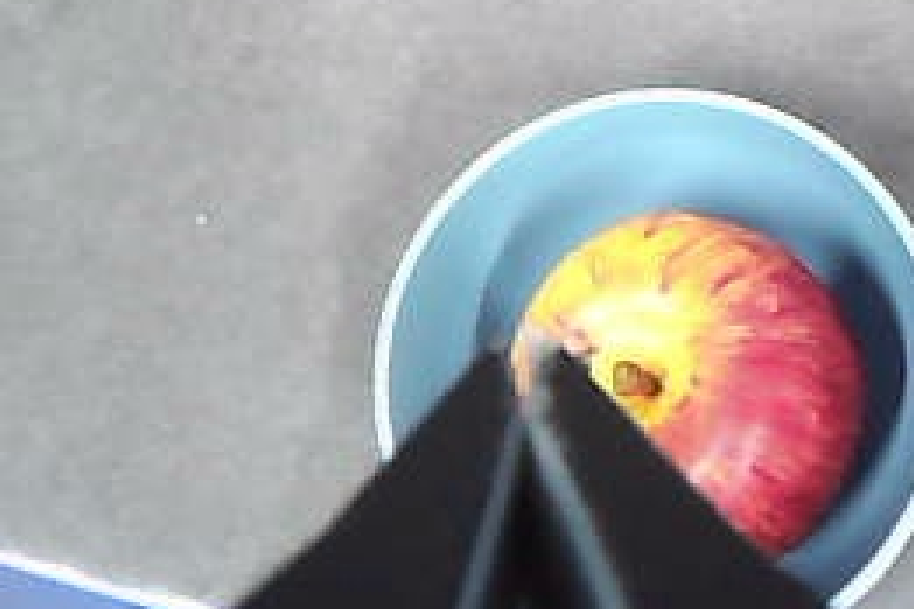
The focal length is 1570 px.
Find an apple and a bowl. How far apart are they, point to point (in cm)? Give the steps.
Apple: pixel (705, 372), depth ≈ 31.1 cm
Bowl: pixel (439, 299), depth ≈ 35.6 cm
Difference in the image plane ≈ 5.6 cm
Depth difference = 35.6 - 31.1 = 4.5 cm
Total distance = √(difference in the image plane² + depth difference²) = √(5.6² + 4.5²) = 7.2 cm
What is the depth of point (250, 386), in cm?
40.7
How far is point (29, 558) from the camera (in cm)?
40.8
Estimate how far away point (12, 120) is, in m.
0.451
